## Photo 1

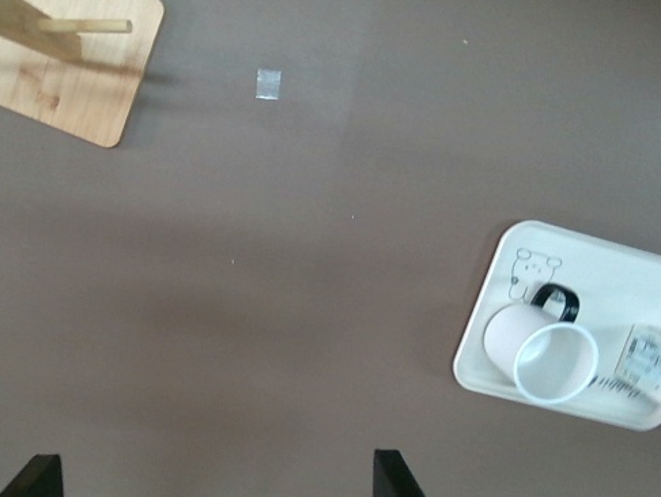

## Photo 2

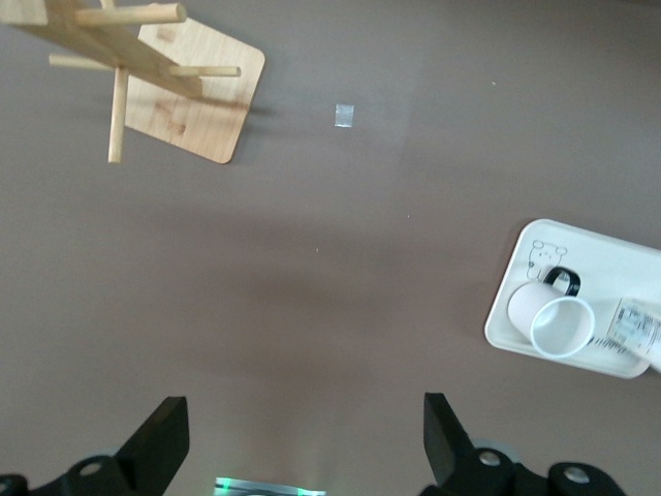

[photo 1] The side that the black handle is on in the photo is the right.
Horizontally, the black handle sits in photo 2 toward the right.
